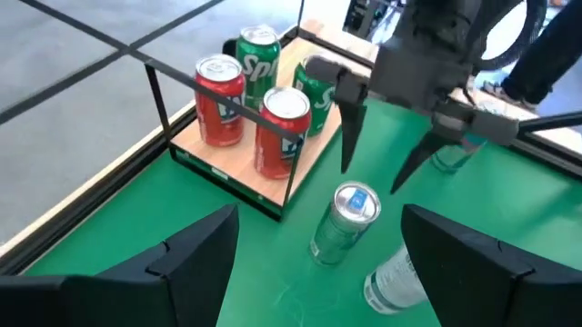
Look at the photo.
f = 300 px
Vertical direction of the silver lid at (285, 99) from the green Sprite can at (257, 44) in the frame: down
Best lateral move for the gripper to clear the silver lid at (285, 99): right.
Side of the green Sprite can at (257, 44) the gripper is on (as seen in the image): right
